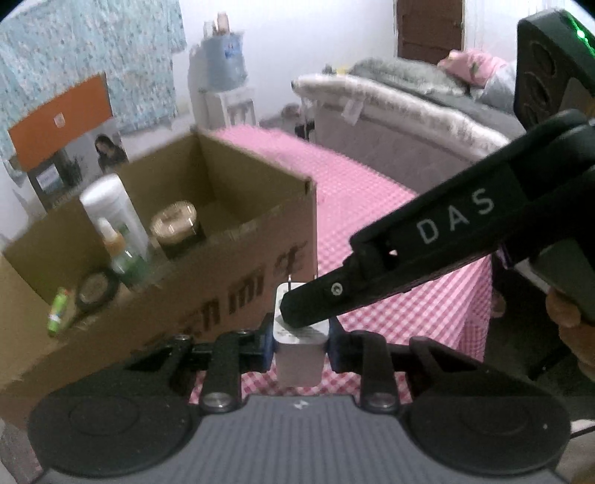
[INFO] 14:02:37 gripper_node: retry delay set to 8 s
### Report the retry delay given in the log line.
The retry delay is 8 s.

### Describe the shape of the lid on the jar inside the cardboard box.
The jar's lid is round.

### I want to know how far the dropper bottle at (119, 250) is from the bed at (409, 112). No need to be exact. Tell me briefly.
Close to 0.59 m.

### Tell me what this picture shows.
A black gripper holds a small white object over a pink checked tablecloth, beside an open cardboard box of containers, with another black device marked DAS at the right and a bed and water dispenser in the background.

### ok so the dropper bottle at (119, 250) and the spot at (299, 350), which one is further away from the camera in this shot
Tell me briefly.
It would be the dropper bottle.

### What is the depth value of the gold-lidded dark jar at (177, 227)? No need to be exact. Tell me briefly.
About 0.27 m from the camera.

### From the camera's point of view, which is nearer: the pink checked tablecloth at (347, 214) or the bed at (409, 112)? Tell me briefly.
The pink checked tablecloth, it seems.

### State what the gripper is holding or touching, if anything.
The gripper is holding a small white box-shaped object between its black fingers.

